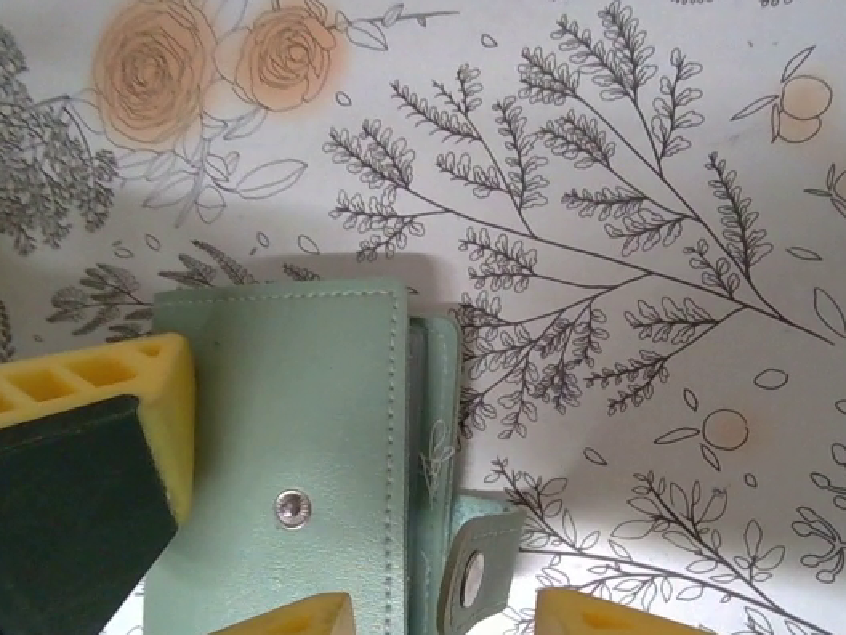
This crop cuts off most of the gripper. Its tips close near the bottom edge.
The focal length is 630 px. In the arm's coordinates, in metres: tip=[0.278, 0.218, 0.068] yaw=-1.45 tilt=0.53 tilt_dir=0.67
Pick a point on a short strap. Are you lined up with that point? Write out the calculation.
Short strap: at (473, 579)
Going straight down, the gripper lands at: (480, 575)
Gap right in the picture ≈ -0.002 m
Gap up in the picture ≈ -0.002 m
Picture right, in the arm's axes = (cos(yaw), sin(yaw)) = (cos(-1.45), sin(-1.45)) = (0.121, -0.993)
Picture up, in the arm's axes = (-sin(yaw), cos(yaw)) = (0.993, 0.121)
Move = gap right × picture right + gap up × picture up = -0.002 × (0.121, -0.993) + (-0.002) × (0.993, 0.121) = (-0.002, 0.002) m
Goal = tip + move = (0.278, 0.218) + (-0.002, 0.002) = (0.276, 0.220) m
Distance to move = √((-0.002)² + 0.002²) = 0.003 m
Lined up (within 0.02 m)? 0.003 < 0.02, so yes
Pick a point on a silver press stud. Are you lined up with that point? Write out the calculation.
Silver press stud: at (292, 507)
Going straight down, the gripper lands at: (480, 575)
Gap right in the picture ≈ -0.047 m
Gap up in the picture ≈ 0.009 m
Picture right, in the arm's axes = (cos(yaw), sin(yaw)) = (cos(-1.45), sin(-1.45)) = (0.121, -0.993)
Picture up, in the arm's axes = (-sin(yaw), cos(yaw)) = (0.993, 0.121)
Move = gap right × picture right + gap up × picture up = -0.047 × (0.121, -0.993) + 0.009 × (0.993, 0.121) = (0.003, 0.048) m
Goal = tip + move = (0.278, 0.218) + (0.003, 0.048) = (0.281, 0.266) m
Distance to move = √(0.003² + 0.048²) = 0.048 m
Lined up (within 0.02 m)? 0.048 ≥ 0.02, so no
